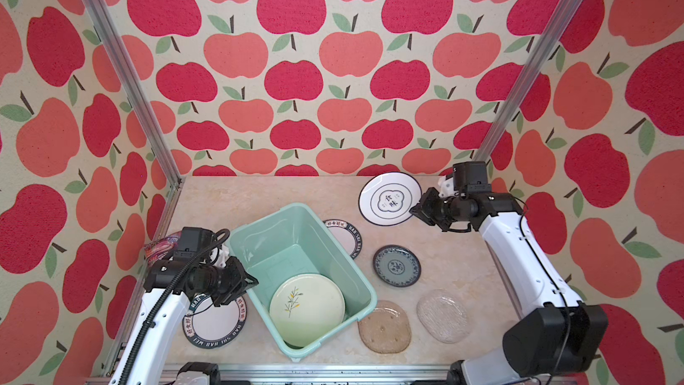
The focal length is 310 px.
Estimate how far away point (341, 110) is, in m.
1.04
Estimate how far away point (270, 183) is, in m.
1.23
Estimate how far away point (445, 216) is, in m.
0.70
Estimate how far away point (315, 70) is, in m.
0.95
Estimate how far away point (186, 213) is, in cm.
112.4
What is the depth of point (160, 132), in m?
1.10
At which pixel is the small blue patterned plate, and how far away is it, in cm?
(398, 266), 98.4 cm
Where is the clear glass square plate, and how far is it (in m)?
(444, 313), 0.889 m
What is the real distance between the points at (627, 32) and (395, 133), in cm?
59.7
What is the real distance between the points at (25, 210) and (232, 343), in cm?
55.3
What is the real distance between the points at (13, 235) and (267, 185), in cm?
76.5
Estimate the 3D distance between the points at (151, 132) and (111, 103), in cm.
19.2
